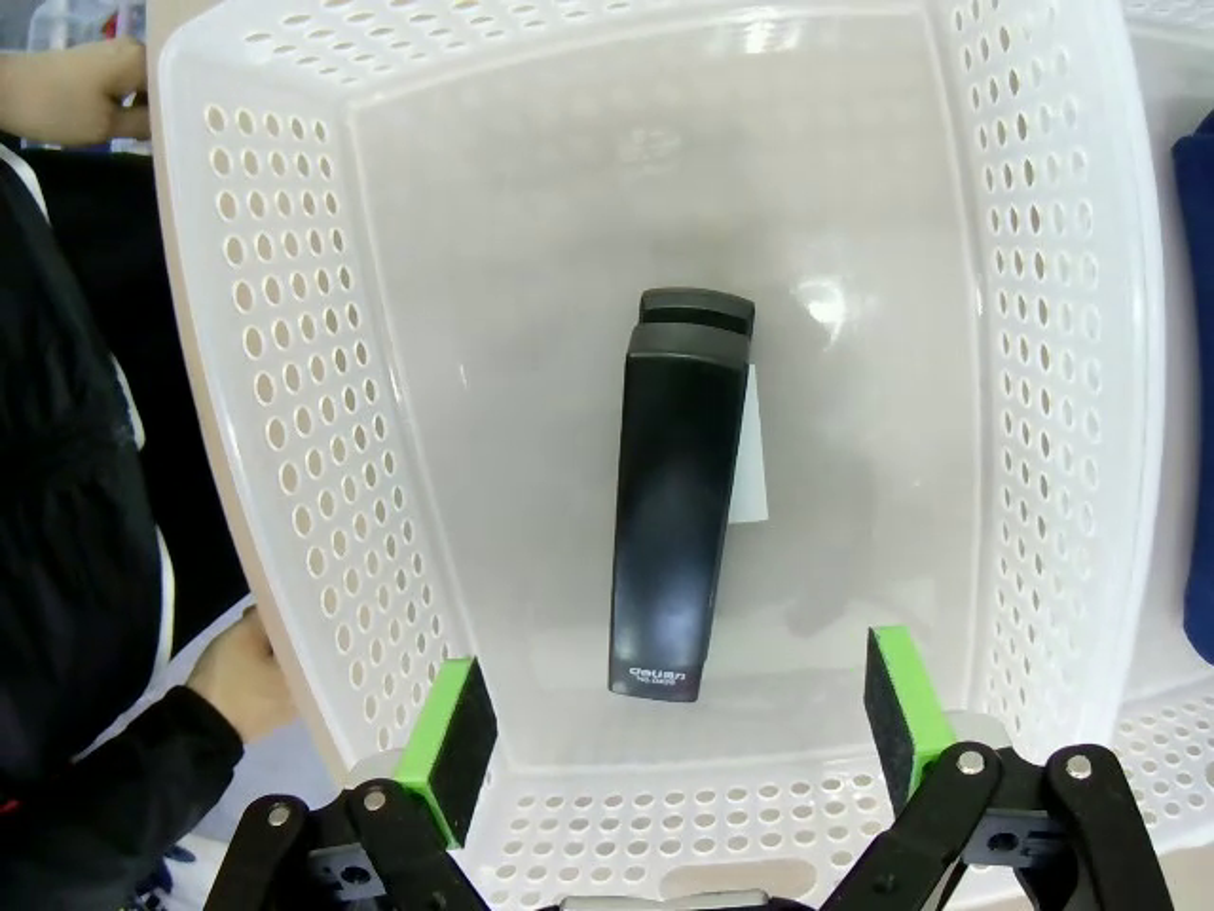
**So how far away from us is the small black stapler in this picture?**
16.7 cm

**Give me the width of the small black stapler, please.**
2.8 cm

